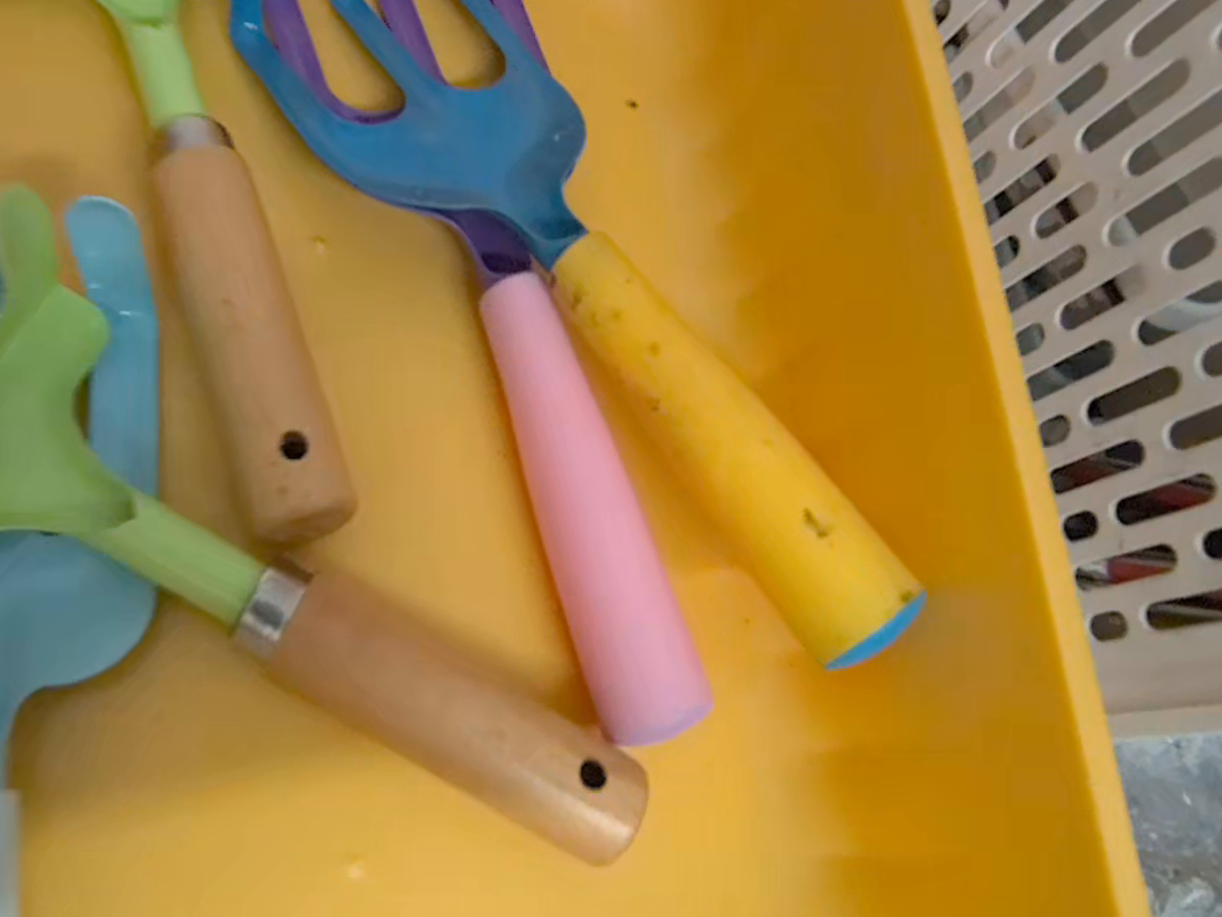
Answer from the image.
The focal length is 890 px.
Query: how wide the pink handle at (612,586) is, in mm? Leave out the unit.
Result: 21
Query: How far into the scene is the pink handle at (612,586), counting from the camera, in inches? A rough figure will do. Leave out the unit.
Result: 7
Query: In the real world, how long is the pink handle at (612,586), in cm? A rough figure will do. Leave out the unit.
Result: 10
